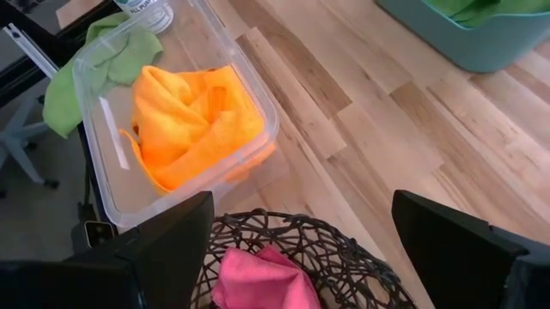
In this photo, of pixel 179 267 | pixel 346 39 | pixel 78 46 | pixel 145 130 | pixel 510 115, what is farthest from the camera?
pixel 78 46

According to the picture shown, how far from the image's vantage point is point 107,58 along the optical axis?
36.1 cm

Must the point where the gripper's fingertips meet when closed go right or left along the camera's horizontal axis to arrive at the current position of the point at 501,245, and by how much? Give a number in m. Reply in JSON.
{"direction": "right", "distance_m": 0.041}

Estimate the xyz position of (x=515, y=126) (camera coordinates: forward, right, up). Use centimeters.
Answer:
(33.6, 28.5, 3.5)

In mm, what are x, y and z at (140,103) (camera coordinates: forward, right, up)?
(301, -152, 57)

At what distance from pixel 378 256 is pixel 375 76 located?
0.246 metres

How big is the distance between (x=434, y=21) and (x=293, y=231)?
31.1 cm

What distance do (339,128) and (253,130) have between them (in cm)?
17.3

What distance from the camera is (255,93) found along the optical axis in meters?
0.265

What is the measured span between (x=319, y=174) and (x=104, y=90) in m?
0.300

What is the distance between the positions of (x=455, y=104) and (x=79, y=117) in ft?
1.969

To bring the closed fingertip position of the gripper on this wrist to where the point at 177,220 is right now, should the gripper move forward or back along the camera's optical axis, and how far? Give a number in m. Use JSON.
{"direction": "back", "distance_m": 0.031}

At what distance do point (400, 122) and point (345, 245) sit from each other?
0.665 ft

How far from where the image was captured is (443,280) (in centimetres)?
7.9

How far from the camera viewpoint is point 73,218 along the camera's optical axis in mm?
1578

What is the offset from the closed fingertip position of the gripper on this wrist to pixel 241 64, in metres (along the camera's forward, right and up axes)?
(0.172, -0.050, 0.110)

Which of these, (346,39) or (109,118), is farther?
(346,39)

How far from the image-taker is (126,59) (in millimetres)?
378

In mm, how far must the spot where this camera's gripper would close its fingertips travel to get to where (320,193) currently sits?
265

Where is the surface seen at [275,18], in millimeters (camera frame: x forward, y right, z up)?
(490, -9, 242)

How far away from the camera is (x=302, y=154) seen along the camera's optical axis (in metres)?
0.394

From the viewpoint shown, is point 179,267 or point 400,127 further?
point 400,127

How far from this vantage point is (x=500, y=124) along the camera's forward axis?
1.120 feet

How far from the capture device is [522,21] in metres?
0.261

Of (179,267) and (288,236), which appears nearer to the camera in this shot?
(179,267)

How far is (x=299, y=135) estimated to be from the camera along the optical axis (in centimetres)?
40.4

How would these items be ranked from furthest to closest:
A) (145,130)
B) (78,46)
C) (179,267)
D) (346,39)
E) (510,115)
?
(78,46) > (346,39) > (510,115) > (145,130) > (179,267)
